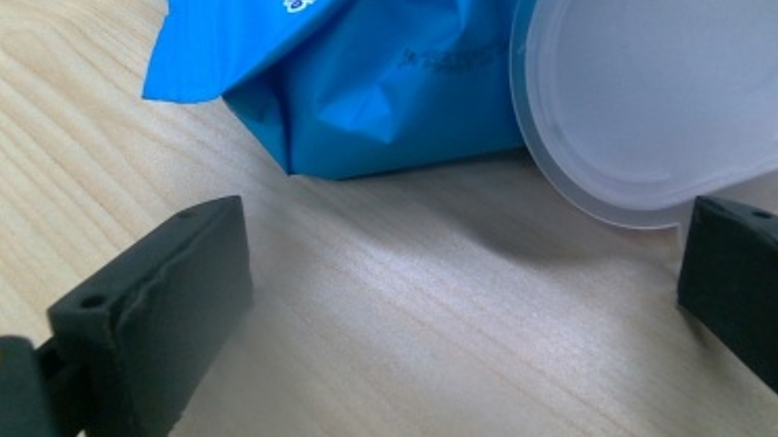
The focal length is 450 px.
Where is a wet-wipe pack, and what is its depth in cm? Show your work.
Location: (342, 32)
Opposite edges: (152, 58), (506, 58)
Apparent span = 506 - 152 = 354 px
Physical span ≈ 7.4 cm
Distance = focal length * physical span / apparent span = 450 * 7.4 / 354 = 9.4 cm
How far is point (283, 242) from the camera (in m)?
0.103
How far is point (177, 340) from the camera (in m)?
0.064
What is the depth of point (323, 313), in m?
0.095
